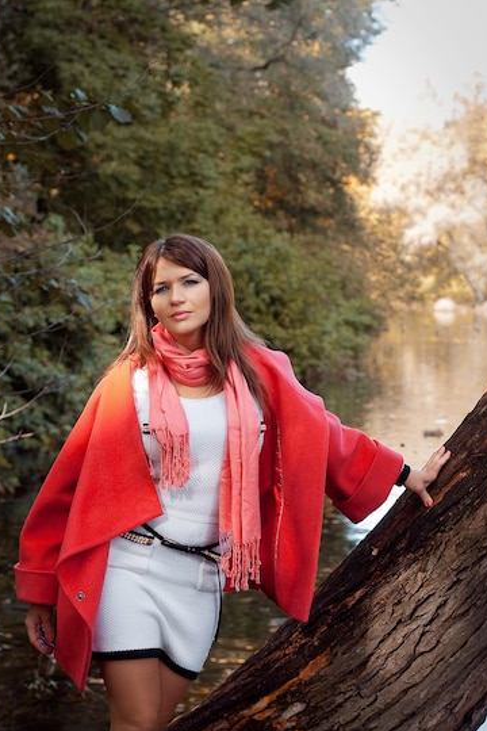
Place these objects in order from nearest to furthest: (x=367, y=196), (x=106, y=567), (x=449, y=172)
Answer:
(x=106, y=567), (x=449, y=172), (x=367, y=196)

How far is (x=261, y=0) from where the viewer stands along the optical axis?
80.8 ft

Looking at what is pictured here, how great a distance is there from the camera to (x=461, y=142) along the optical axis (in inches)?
840

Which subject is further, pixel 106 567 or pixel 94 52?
pixel 94 52

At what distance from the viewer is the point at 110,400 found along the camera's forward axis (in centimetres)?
279

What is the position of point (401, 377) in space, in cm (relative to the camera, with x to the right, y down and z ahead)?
(239, 17, 2130)

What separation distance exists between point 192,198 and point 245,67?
5477 millimetres

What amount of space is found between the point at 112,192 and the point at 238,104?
557 cm

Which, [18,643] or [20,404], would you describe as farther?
[20,404]

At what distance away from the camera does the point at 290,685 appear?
2.86 metres

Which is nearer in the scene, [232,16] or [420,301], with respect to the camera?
[232,16]

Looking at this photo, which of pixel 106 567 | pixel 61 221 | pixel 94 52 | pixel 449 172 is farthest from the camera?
pixel 449 172

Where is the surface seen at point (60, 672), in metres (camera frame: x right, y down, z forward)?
(-0.85, 1.42, 6.49)

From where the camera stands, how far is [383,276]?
86.4 feet

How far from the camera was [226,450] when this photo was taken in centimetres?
280

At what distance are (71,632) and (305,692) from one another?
0.49 meters

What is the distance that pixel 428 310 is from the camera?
100 feet

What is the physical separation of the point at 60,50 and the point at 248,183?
23.4 feet

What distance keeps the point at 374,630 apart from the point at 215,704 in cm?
42

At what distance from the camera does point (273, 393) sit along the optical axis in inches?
114

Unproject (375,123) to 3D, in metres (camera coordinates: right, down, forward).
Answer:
(2.51, -4.60, 26.87)

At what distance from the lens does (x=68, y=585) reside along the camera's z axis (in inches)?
107

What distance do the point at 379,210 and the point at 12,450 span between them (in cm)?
1504
